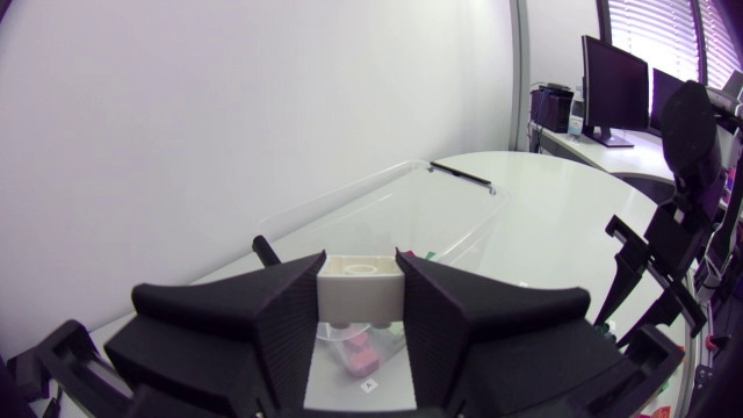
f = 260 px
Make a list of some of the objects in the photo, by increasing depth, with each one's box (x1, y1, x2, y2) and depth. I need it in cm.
1. pink block: [344, 332, 368, 353]; 22.2 cm
2. pink block: [349, 347, 380, 377]; 25.7 cm
3. clear plastic container: [258, 161, 508, 377]; 43.7 cm
4. clear plastic bottle: [568, 85, 584, 140]; 91.3 cm
5. black desktop device: [531, 86, 574, 134]; 107.7 cm

